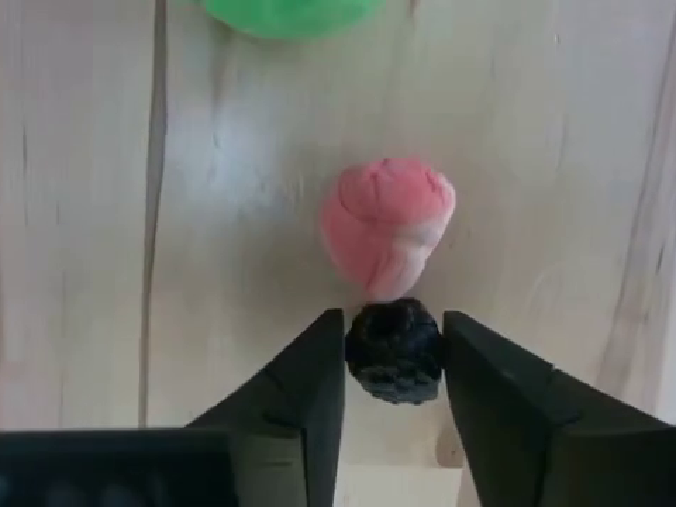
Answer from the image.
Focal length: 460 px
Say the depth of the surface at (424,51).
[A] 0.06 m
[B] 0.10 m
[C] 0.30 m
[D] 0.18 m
B
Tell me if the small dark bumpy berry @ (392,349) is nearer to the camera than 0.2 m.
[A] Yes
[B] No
A
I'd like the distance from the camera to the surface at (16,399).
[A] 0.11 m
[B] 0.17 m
A
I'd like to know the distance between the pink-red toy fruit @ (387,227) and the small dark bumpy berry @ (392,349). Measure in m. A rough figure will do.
0.03 m
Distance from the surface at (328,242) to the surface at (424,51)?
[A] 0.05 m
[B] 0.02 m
A
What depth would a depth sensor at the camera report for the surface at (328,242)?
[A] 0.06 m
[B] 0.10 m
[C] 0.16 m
B
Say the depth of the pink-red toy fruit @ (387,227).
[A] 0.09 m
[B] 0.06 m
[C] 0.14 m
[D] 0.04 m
A
